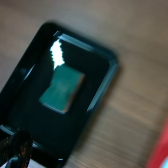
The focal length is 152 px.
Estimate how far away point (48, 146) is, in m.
0.329
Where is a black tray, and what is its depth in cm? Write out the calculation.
Location: (27, 100)
Opposite edges: (13, 71), (91, 116)
Apparent size = √((91 − 13)² + (116 − 71)²) = 90 px
Actual size ≈ 20.0 cm
Depth = focal length × actual size ÷ apparent size = 152 × 20.0 ÷ 90 = 33.8 cm
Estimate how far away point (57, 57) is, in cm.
36.1
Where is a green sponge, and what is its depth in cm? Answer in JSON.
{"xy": [63, 88], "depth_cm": 32.1}
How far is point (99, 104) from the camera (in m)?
0.349
